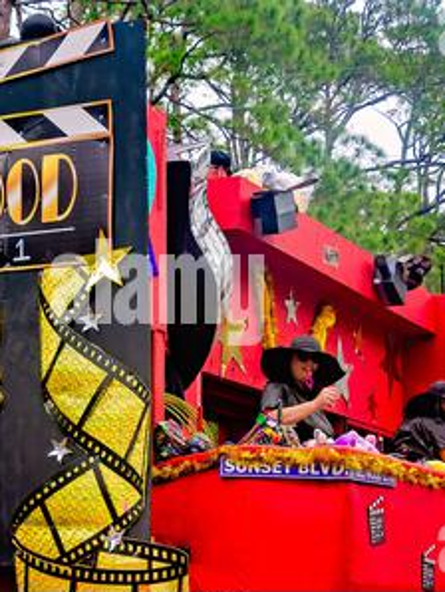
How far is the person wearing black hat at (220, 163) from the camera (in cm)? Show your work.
Endpoints: (219, 149), (219, 177)
Actual size ≈ 18.4 cm
Size in the image = 177 - 149 = 28 px
Focal length ≈ 1480 px
Depth = focal length × actual size / size in the image = 1480 × 18.4 / 28 = 972.6 cm
